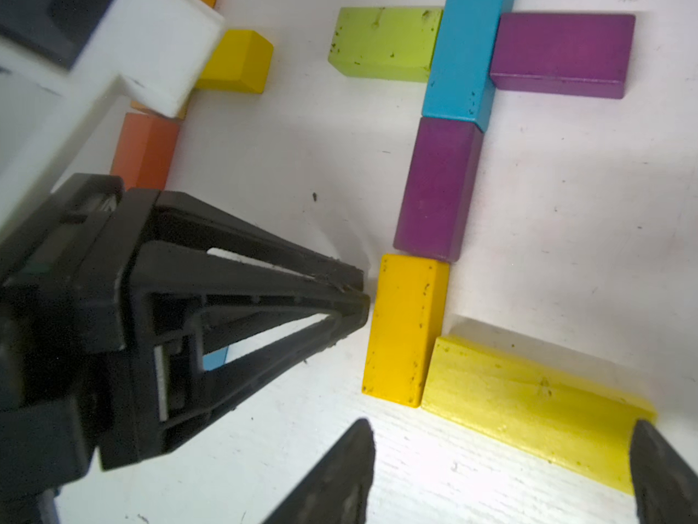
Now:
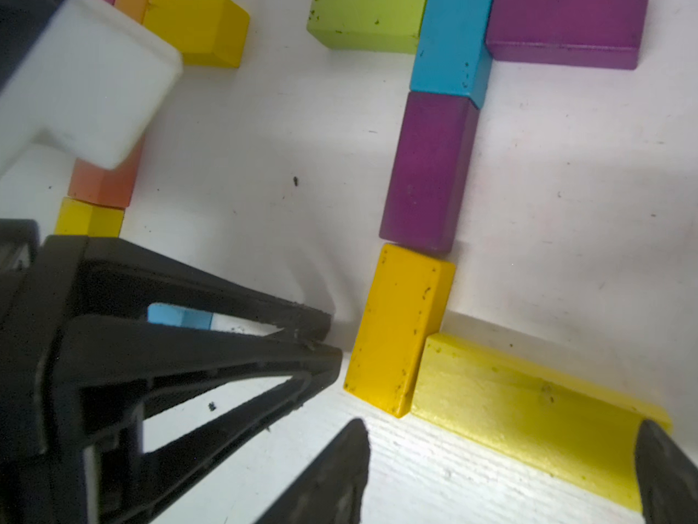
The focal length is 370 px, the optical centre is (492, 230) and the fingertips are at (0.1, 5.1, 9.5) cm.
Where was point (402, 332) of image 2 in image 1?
[410, 330]
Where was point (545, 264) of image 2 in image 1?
[543, 272]
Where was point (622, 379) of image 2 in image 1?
[613, 376]
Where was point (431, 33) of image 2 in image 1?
[441, 65]
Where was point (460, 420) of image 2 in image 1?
[466, 413]
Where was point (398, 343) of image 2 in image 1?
[408, 341]
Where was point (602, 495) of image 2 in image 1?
[595, 480]
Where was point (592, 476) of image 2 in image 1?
[586, 461]
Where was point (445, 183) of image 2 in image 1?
[453, 199]
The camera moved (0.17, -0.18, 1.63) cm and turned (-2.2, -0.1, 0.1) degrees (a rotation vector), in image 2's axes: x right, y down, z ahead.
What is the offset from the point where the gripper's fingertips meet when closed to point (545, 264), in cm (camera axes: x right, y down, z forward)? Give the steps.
In image 1: (543, 272)
Lens distortion: small
Without the rotation = (543, 272) rotated by (2.2, 0.1, -0.1) degrees = (544, 258)
Disparity in y = 258 − 264 = -6 px, too small to triangulate
Estimated depth ≈ 14.6 cm
Right of the camera = (x − centre x) × depth / focal length = (545 − 492) × 14.6 / 370 = 2.1 cm
Down from the camera = (y − centre y) × depth / focal length = (264 − 230) × 14.6 / 370 = 1.3 cm
Offset = (right, down, depth) − fingertips = (2.1, 1.3, 14.6) − (0.1, 5.1, 9.5) = (2.0, -3.8, 5.1) cm
Between the fingers? no
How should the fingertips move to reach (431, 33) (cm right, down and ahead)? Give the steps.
In image 1: (441, 65)
Lens distortion: small
Without the rotation = (441, 65) rotated by (2.2, 0.1, -0.1) degrees = (440, 48)
Disparity in y = 48 − 33 = 15 px
Pixels from centre = 48 − 230 = -182 px
Depth = (focal length × move down − pixels from centre × move ahead) / disparity = (370 × (-0.18) − (-182) × 1.63) / 15 = (-66.6 − (-296.66)) / 15 = 230.06 / 15 = 15.3 cm
Right of the camera ≈ -2.6 cm
Down from the camera ≈ -7.6 cm
Offset = (right, down, depth) − fingertips = (-2.6, -7.6, 15.3) − (0.1, 5.1, 9.5) = (-2.7, -12.7, 5.8) cm
Between the fingers? no
